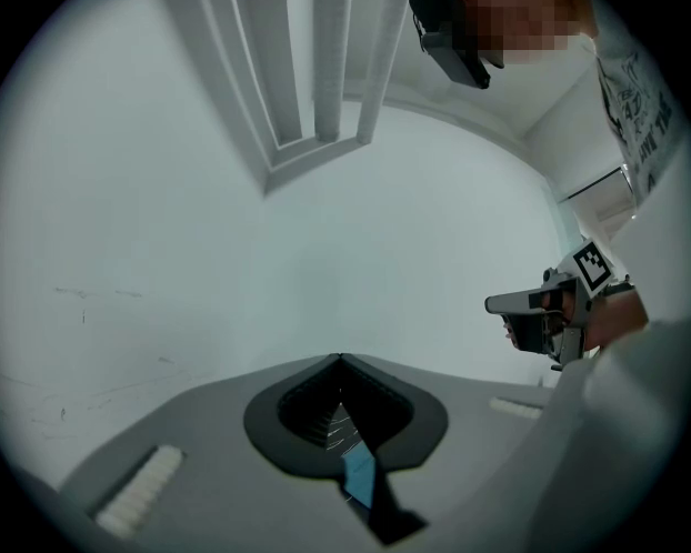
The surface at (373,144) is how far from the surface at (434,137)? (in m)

0.528 meters.

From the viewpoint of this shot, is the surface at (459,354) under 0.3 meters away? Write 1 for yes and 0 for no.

0

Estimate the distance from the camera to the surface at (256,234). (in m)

0.694 meters.

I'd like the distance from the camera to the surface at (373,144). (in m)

0.842 meters.

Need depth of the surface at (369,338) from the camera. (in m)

0.660 meters.

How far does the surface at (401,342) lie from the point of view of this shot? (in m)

0.664 meters.

